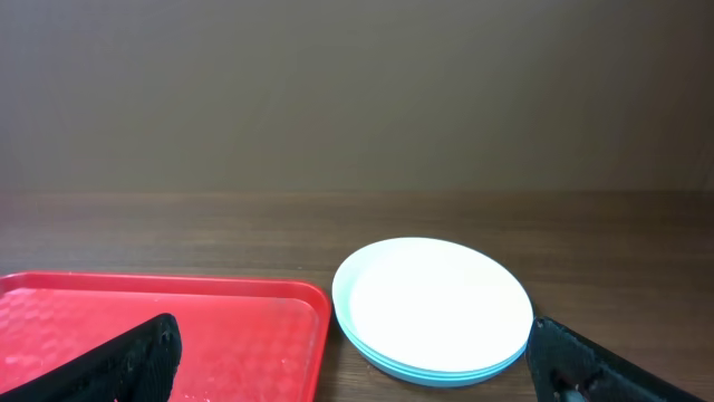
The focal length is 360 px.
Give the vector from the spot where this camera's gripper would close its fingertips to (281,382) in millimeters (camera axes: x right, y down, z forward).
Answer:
(-58, 114, 198)

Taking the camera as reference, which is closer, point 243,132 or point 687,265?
point 687,265

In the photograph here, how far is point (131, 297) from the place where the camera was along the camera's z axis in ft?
1.275

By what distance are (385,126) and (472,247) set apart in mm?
237

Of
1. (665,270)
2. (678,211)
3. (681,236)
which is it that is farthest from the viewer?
(678,211)

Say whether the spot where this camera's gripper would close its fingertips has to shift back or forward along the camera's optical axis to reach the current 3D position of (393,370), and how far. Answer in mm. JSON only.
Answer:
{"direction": "forward", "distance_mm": 189}

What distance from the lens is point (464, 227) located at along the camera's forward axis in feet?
1.679

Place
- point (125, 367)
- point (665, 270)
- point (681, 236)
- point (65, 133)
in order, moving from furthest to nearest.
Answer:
point (65, 133) → point (681, 236) → point (665, 270) → point (125, 367)

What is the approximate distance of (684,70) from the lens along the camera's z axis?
52.1 cm

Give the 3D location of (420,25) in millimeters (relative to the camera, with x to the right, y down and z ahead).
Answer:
(95, -250, 516)

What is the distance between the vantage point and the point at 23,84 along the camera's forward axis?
596mm

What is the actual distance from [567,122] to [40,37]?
83.2 centimetres

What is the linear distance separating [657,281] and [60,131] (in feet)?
2.963

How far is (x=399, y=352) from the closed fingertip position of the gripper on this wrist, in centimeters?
24.0

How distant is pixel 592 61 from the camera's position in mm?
523

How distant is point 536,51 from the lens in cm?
52.3

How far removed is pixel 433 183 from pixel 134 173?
538 mm

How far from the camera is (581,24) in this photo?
0.503 metres

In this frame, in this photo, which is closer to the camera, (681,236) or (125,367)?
(125,367)

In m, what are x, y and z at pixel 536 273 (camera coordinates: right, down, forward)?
(0.209, 0.084, 0.413)

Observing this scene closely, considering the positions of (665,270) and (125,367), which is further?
(665,270)

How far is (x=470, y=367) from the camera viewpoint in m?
0.293

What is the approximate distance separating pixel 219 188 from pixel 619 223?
0.640 meters

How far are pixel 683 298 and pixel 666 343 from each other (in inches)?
3.23

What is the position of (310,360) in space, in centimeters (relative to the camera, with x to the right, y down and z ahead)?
(-3.7, 13.8, 31.1)

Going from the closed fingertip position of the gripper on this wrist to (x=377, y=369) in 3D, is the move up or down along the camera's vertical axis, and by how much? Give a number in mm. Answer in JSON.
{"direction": "down", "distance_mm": 107}

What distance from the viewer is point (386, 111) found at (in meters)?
0.573
